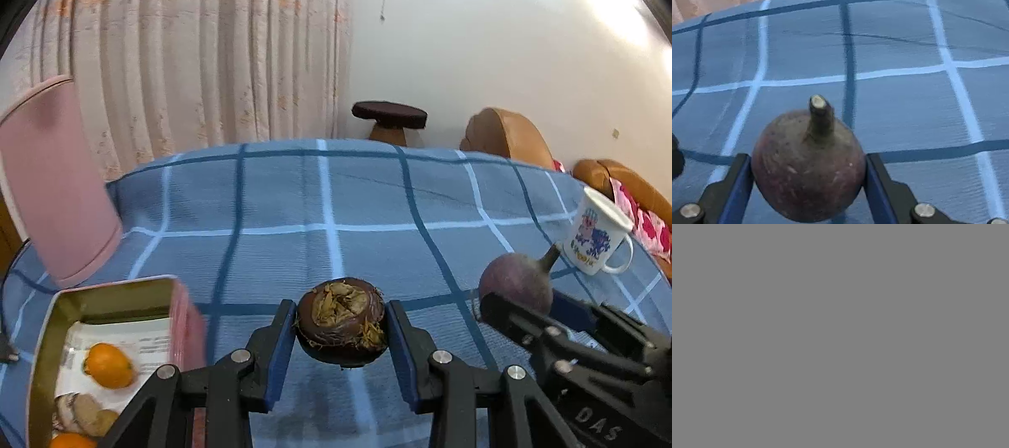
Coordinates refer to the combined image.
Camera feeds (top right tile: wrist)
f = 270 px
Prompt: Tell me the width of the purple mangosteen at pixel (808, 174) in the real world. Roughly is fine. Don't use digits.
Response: five centimetres

